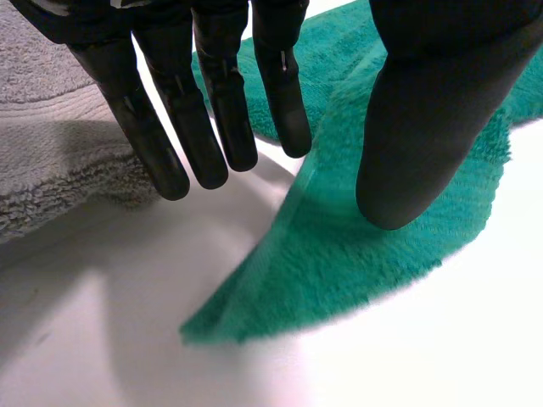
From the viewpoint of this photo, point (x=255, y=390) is 122 millimeters away.
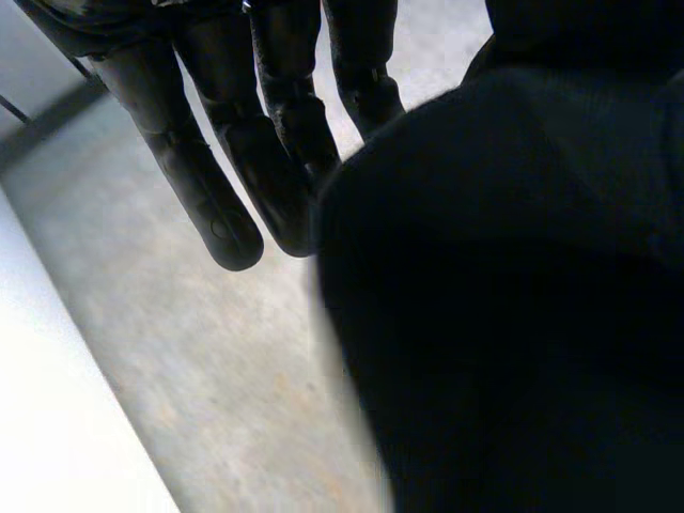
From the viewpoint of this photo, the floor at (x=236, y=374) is 777 millimeters away.
